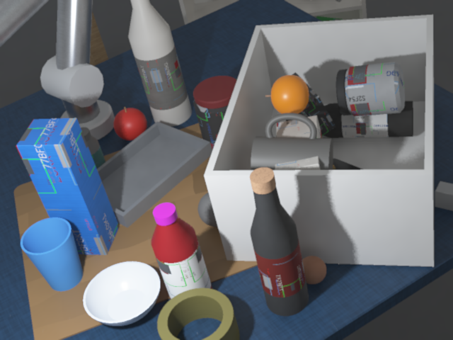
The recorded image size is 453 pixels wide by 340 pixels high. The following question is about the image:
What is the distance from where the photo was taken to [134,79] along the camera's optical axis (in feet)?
5.124

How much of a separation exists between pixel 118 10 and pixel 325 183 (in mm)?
3076

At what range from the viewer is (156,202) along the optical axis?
4.050 ft

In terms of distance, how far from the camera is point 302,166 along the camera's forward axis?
1042 millimetres

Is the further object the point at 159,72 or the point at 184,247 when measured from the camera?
the point at 159,72

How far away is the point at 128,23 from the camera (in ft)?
12.135

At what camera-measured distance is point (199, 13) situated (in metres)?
2.481

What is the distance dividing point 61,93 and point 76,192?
0.333m

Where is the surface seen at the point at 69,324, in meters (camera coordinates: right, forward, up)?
(-0.228, 1.065, -0.224)

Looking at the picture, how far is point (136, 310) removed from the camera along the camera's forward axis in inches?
41.53

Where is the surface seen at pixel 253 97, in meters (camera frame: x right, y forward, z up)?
(0.046, 1.226, 0.122)

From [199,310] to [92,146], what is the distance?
0.403 m

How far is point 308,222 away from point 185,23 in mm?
1496

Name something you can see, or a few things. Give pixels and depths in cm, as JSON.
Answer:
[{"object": "cup", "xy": [56, 261], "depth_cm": 106.8}, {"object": "tray", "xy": [150, 169], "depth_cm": 130.3}]

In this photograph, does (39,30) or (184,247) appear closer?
(184,247)

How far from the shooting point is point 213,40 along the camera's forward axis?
1629 millimetres

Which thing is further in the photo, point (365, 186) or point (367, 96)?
point (367, 96)

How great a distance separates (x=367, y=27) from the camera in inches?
48.53
